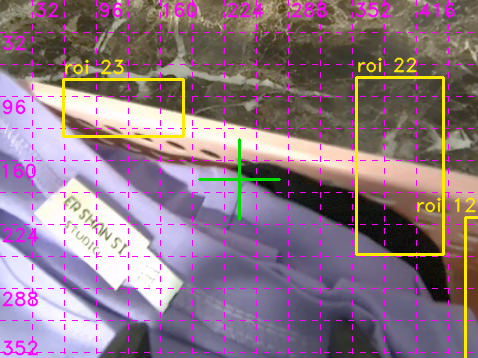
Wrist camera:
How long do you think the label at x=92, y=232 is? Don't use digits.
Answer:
Five centimetres
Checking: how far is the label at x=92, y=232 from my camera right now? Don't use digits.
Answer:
Twelve centimetres
